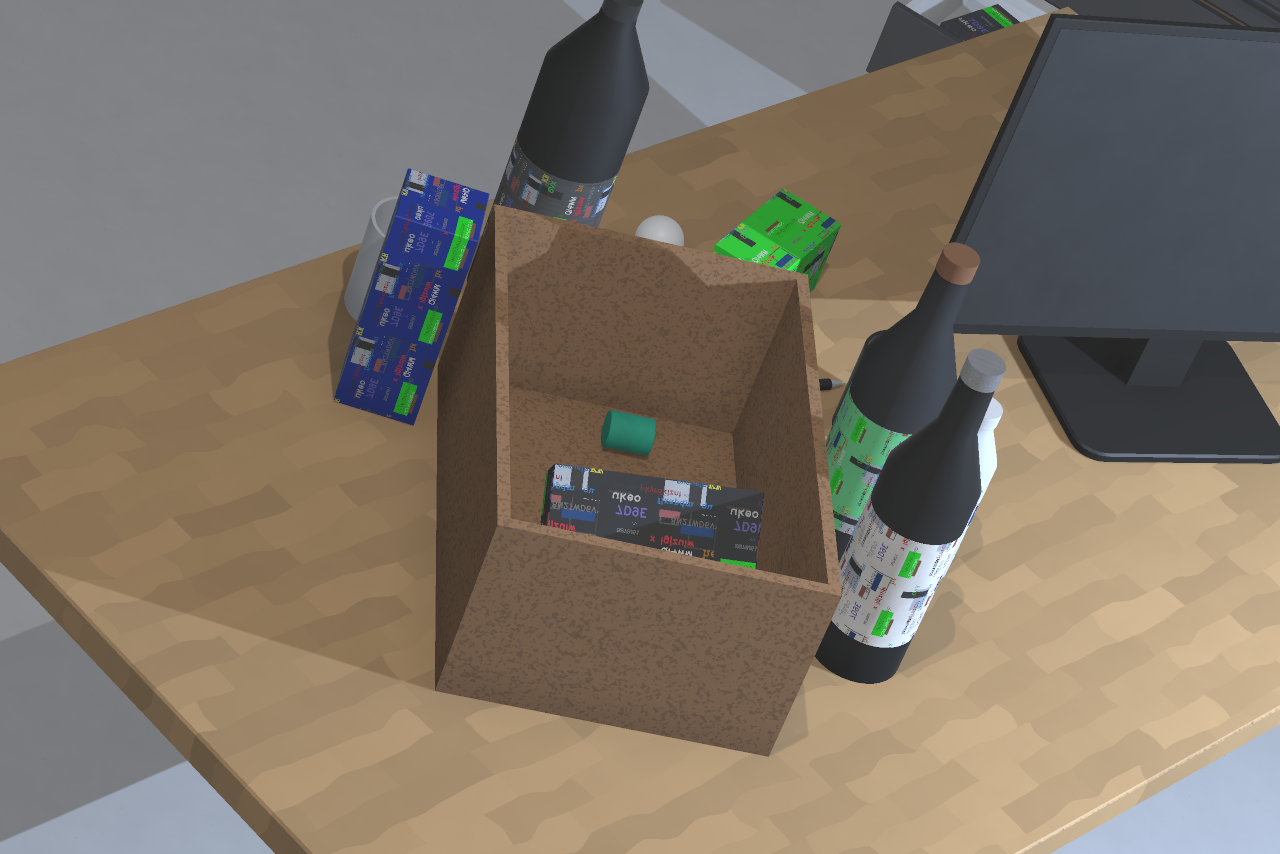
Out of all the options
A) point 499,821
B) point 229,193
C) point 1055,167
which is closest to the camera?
point 499,821

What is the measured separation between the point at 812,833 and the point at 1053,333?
0.628 m

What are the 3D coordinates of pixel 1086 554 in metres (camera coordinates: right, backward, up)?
(0.370, -3.295, -0.106)

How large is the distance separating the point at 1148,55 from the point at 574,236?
1.598 feet

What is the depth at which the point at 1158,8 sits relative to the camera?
462.2 cm

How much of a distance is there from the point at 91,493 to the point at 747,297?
55.6 centimetres

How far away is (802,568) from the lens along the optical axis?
9.744 ft

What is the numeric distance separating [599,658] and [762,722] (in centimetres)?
14.0

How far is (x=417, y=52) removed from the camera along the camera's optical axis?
482.1 centimetres

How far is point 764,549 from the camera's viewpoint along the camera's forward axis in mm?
3090

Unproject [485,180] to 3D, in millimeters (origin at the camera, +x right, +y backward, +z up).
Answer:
(-181, -4664, 289)

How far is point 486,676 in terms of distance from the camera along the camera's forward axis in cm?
292.7

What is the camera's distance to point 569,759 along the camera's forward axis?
9.588 ft

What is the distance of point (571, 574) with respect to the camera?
9.396 feet

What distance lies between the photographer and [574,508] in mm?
2947

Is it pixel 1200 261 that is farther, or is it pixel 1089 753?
pixel 1200 261

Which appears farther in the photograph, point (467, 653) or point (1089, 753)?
point (1089, 753)
